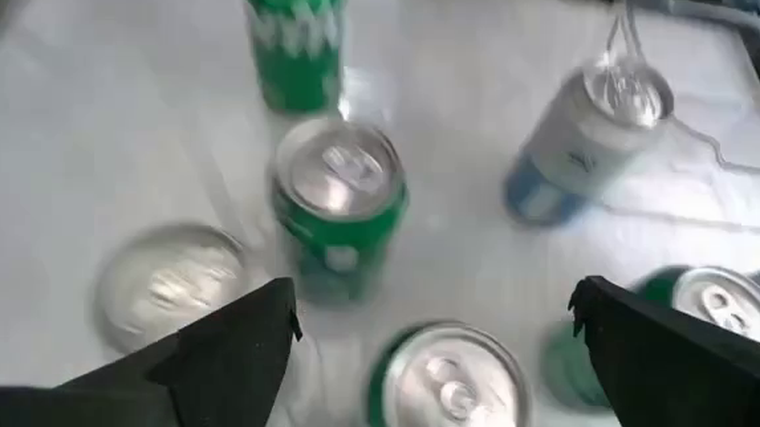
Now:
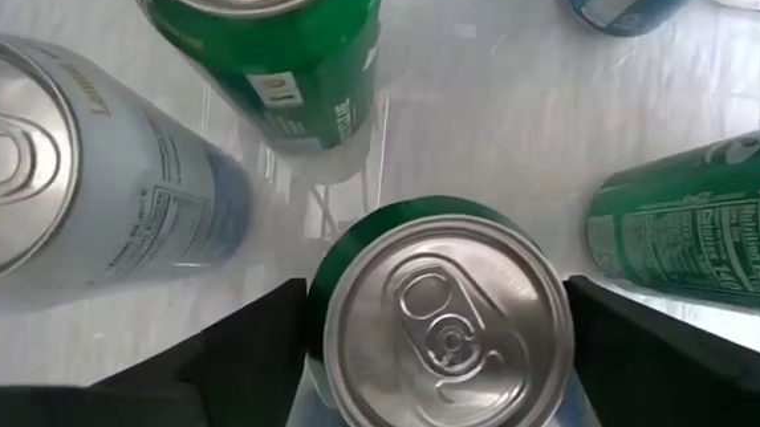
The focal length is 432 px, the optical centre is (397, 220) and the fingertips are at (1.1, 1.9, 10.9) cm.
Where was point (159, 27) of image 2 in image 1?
[281, 219]
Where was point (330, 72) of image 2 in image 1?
[369, 250]
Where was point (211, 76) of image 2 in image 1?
[298, 247]
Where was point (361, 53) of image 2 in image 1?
[387, 239]
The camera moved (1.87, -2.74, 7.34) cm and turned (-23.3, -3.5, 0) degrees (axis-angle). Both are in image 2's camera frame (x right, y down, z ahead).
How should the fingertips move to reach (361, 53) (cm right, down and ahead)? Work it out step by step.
In image 1: (387, 239)
Lens distortion: small
Corrected for the turn = (387, 239) rotated by (23.3, 3.5, 0) degrees = (414, 56)
Parallax in x = 414 - 361 = 53 px
Pixels from centre = 414 - 397 = 17 px
Depth = (focal length * move right - pixels from centre * move ahead) / parallax = (432 * 1.87 - 17 * 7.34) / 53 = (807.84 - 124.78) / 53 = 683.06 / 53 = 12.9 cm
Right of the camera = (x - centre x) * depth / focal length = (361 - 397) * 12.9 / 432 = -1.1 cm
Down from the camera = (y - centre y) * depth / focal length = (53 - 220) * 12.9 / 432 = -5.0 cm
From the fingertips = (right, down, depth) - fingertips = (-1.1, -5.0, 12.9) - (1.1, 1.9, 10.9) = (-2.2, -6.9, 2.0) cm
Between the fingers? no
